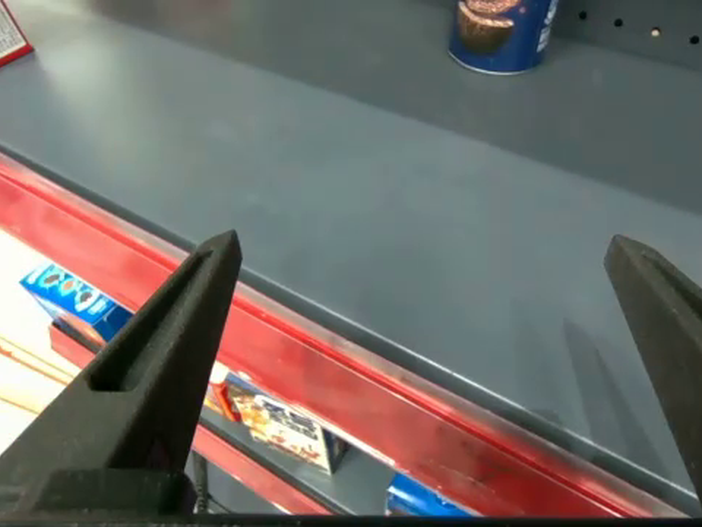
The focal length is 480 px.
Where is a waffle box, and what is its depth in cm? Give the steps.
Position in the image: (282, 426)
Endpoints: (229, 397), (338, 460)
Size in pixels = √((338 − 229)² + (460 − 397)²) = 126 px
Physical size ≈ 13.5 cm
Distance from the camera = focal length × physical size / size in pixels = 480 × 13.5 / 126 = 51.4 cm
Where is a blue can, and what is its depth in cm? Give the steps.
Position in the image: (500, 37)
Endpoints: (451, 37), (549, 37)
Size in pixels = 549 − 451 = 98 px
Physical size ≈ 6.5 cm
Distance from the camera = focal length × physical size / size in pixels = 480 × 6.5 / 98 = 31.8 cm
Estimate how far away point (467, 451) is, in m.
0.185
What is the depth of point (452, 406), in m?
0.187
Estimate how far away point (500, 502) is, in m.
0.188
